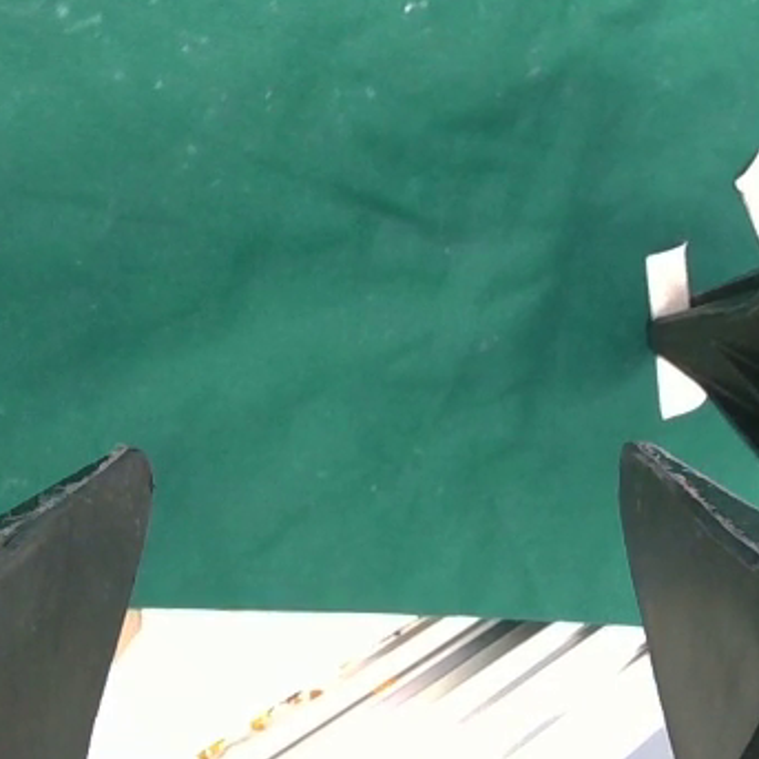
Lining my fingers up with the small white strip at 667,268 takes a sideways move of 4.0 in to the right.
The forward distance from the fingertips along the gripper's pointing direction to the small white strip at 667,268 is 6.1 in.
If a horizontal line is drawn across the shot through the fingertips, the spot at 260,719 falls below it.
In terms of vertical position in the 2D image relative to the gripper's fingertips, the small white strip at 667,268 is further up.
